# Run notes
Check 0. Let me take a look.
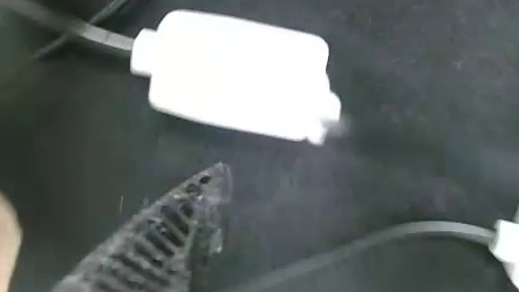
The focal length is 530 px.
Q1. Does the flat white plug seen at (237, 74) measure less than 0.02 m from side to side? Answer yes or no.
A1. No

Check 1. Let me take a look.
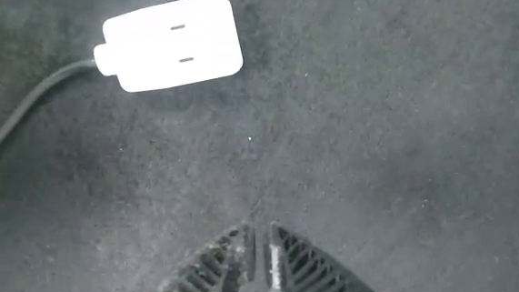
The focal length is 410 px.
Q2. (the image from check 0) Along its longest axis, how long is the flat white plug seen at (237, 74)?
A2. 0.063 m

